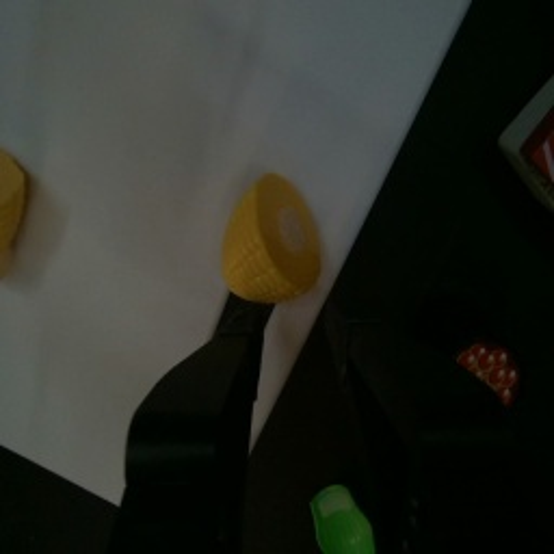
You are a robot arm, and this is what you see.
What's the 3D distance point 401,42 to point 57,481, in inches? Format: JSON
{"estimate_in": 10.9}
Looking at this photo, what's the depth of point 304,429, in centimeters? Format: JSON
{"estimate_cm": 19.8}
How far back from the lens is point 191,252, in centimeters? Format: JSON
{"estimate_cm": 17.4}
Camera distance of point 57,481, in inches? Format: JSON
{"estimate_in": 8.8}
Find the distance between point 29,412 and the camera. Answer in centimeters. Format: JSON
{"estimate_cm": 21.4}
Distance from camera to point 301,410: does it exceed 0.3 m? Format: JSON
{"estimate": false}
